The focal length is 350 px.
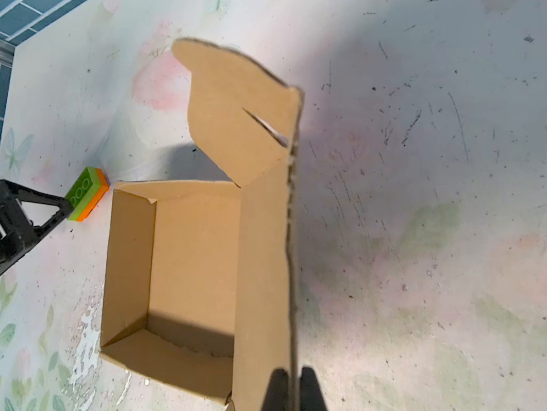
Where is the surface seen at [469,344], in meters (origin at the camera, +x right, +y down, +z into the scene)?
(0.128, 0.084, 0.226)

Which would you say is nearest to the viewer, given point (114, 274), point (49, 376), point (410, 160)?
point (410, 160)

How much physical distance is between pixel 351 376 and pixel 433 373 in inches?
2.33

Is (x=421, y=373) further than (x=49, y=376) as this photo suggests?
No

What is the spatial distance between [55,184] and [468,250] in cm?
55.6

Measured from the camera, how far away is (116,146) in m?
0.469

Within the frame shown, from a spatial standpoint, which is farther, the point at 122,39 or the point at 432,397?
the point at 122,39

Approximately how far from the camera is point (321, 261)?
0.289m

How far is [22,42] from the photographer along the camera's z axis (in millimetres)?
709

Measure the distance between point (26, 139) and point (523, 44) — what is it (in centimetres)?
71.1

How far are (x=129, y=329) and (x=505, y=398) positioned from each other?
1.085ft

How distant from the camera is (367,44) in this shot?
0.290 m

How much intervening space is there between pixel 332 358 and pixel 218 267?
0.129 metres

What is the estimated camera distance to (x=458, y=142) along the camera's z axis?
24.2 cm

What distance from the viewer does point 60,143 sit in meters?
0.551

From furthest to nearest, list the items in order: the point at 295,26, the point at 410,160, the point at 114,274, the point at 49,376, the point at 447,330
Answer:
the point at 49,376
the point at 114,274
the point at 295,26
the point at 410,160
the point at 447,330

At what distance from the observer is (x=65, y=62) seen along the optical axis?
1.905ft

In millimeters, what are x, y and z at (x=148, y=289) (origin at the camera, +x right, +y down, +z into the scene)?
(-133, 84, 386)

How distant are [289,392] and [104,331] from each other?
0.324 meters

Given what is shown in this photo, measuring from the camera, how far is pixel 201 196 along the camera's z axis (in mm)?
354

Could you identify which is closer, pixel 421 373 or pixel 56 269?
pixel 421 373

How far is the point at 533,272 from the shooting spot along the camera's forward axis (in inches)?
8.31

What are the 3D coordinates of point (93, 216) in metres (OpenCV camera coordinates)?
(-0.238, 0.013, 0.476)
